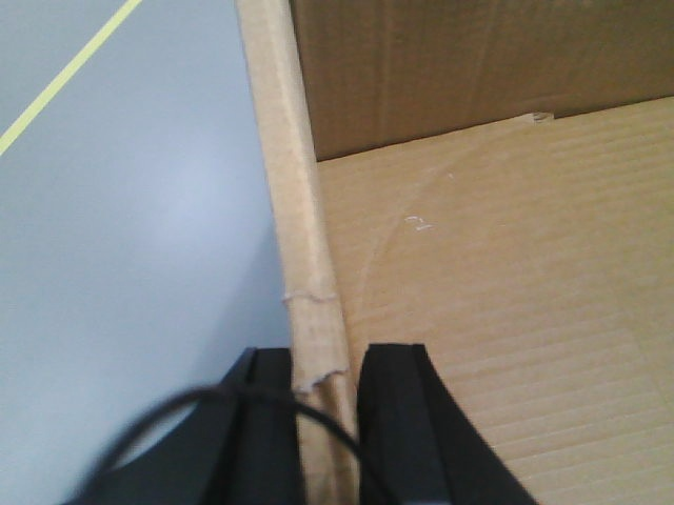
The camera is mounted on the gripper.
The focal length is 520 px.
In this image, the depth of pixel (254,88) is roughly 0.118 metres.
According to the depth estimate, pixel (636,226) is 0.307 metres from the camera.
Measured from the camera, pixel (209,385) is 0.089 metres away.
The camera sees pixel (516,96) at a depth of 0.315 metres.
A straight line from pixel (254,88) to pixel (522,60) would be 0.217 metres long.
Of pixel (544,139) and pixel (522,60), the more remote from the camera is pixel (544,139).
